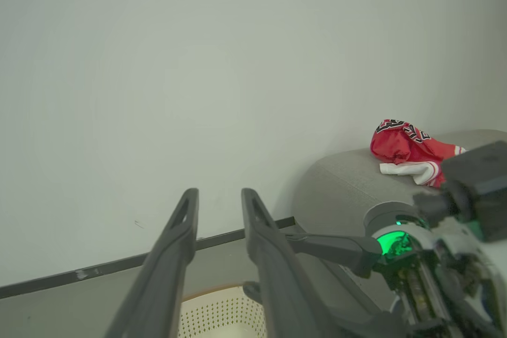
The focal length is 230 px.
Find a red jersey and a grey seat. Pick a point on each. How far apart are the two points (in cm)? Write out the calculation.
Red jersey: pixel (403, 142), depth ≈ 55.2 cm
Grey seat: pixel (342, 180), depth ≈ 60.2 cm
Gap in the image plane ≈ 15.9 cm
Depth gap = 60.2 - 55.2 = 5.0 cm
Distance = √(gap in the image plane² + depth gap²) = √(15.9² + 5.0²) = 16.7 cm
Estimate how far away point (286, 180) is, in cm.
79.0
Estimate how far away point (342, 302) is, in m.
0.641
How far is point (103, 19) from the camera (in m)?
0.429
